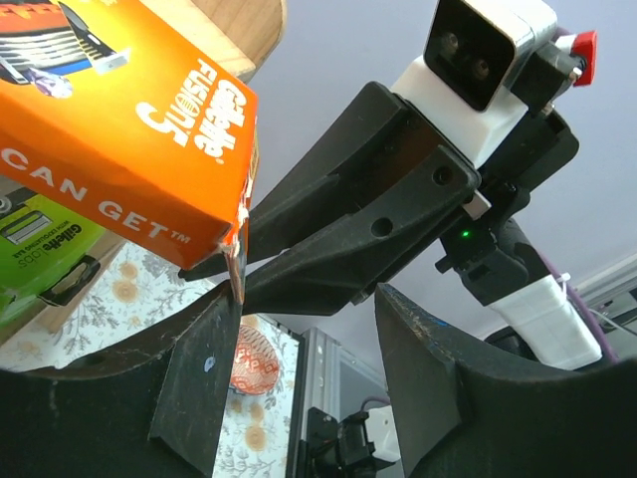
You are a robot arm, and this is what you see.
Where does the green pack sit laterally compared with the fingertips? Just about 18.4 cm left.
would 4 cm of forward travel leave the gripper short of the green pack Yep.
